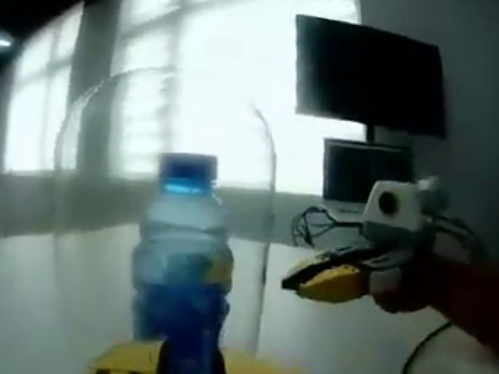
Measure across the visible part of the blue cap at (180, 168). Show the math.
Physical size ~ 3.5 cm
Opposite edges: (160, 168), (216, 168)
Apparent size = 216 - 160 = 56 px
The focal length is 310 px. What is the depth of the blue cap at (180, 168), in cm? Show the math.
Distance = focal length * physical size / apparent size = 310 * 3.5 / 56 = 19.4 cm
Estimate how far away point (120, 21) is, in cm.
210.6
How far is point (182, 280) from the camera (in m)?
0.182
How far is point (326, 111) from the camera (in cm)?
91.7
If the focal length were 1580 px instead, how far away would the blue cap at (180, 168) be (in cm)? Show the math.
Distance = focal length * physical size / apparent size = 1580 * 3.5 / 56 = 98.8 cm
